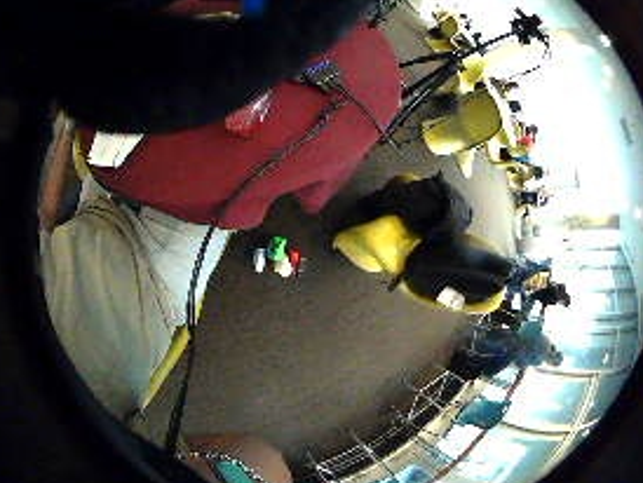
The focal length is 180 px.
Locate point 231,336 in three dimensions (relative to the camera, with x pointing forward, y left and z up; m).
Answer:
(1.046, 0.592, -0.616)

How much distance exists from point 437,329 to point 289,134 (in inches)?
87.23

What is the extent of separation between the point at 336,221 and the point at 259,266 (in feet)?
1.973

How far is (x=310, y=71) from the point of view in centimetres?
25.0

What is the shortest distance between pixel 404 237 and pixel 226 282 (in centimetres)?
104.0

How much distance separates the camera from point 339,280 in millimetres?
1261

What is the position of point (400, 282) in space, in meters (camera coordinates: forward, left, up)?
(0.768, -0.352, -0.192)

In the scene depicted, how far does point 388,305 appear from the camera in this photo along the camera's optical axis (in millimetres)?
1395

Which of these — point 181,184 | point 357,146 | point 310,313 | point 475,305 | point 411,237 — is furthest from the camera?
point 310,313

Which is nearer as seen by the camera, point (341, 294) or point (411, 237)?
point (411, 237)

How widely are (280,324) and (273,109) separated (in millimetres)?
1189

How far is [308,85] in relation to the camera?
0.883 ft

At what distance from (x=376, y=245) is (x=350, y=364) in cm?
111.8

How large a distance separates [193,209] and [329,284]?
1.088 metres

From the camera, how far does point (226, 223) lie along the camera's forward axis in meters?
0.286

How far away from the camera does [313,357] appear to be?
120.9 centimetres

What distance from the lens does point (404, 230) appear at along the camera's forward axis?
0.818 m

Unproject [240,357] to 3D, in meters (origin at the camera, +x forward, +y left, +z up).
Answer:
(1.056, 0.558, -0.782)

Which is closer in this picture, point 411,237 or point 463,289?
point 463,289

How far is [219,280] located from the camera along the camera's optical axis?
1029 mm

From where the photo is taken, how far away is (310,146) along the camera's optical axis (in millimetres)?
284

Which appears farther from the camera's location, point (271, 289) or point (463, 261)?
point (271, 289)

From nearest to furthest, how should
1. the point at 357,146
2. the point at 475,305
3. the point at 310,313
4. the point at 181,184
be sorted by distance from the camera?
the point at 181,184, the point at 357,146, the point at 475,305, the point at 310,313
